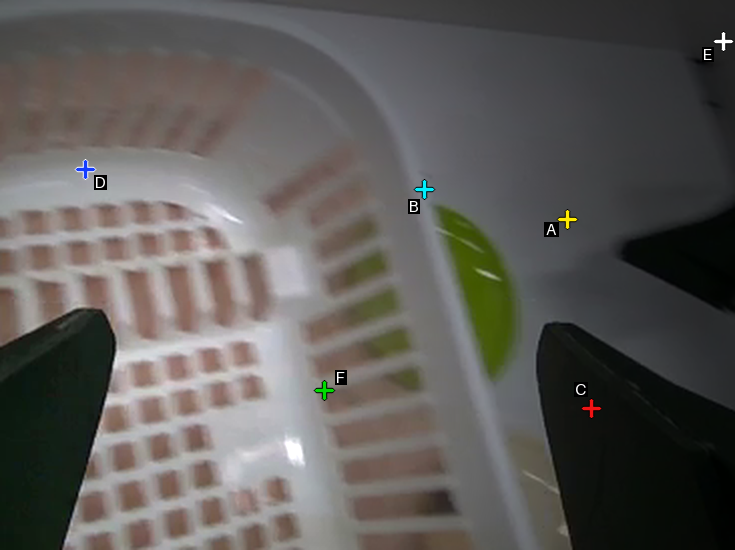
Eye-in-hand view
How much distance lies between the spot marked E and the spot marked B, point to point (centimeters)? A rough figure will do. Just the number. 65
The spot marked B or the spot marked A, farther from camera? spot marked A
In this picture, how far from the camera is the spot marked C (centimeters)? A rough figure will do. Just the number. 12
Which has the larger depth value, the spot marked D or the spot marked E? spot marked E
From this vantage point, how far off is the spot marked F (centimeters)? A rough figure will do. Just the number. 50
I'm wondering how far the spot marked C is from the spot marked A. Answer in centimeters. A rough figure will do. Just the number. 62
